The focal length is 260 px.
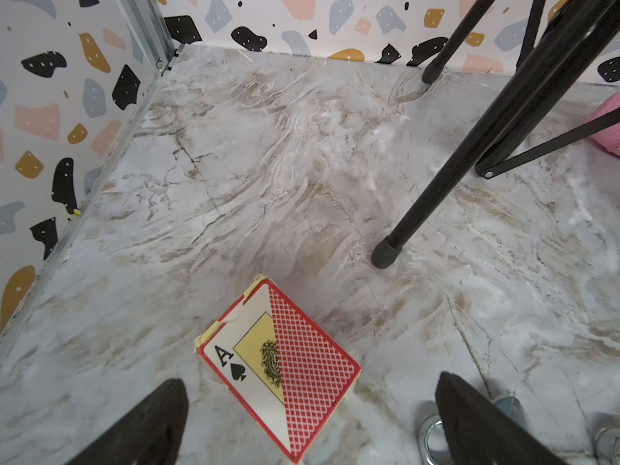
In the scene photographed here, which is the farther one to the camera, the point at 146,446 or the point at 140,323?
the point at 140,323

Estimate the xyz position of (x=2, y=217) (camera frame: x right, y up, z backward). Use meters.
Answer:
(-0.267, 0.012, -0.229)

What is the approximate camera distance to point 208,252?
22.2 centimetres

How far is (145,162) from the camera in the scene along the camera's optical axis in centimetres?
26.5

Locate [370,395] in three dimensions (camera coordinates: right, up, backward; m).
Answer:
(0.042, -0.105, -0.175)

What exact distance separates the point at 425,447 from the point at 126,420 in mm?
171

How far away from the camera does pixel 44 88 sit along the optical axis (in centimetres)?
25.2

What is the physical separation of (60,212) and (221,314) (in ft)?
0.728

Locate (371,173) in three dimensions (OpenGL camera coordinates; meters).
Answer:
(0.062, 0.054, -0.261)

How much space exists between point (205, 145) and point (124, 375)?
0.663 ft

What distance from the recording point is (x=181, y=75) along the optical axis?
328 mm

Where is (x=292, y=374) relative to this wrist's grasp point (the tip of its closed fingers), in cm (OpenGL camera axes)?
(-1.2, -3.1, -7.0)

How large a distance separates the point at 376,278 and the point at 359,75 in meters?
0.251

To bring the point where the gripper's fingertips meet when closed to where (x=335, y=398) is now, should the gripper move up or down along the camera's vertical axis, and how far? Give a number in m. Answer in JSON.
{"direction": "down", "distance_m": 0.042}

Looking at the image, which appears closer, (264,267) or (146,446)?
(146,446)

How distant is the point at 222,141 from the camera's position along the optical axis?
0.912 ft

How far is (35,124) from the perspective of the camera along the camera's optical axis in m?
0.248

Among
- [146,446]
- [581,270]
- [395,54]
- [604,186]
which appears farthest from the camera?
[395,54]

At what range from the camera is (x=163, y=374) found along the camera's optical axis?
0.180m

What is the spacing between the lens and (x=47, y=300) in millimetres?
206

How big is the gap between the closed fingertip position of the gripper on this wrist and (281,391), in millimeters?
78

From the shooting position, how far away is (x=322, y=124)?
0.955ft

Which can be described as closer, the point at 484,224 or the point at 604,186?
the point at 484,224

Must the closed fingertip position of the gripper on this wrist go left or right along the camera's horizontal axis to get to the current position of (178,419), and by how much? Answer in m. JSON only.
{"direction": "left", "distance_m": 0.046}

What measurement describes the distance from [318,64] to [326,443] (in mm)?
376

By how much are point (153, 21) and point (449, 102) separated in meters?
0.386

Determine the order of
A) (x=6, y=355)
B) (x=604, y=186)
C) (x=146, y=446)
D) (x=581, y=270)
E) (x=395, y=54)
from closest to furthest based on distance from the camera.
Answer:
1. (x=146, y=446)
2. (x=6, y=355)
3. (x=581, y=270)
4. (x=604, y=186)
5. (x=395, y=54)
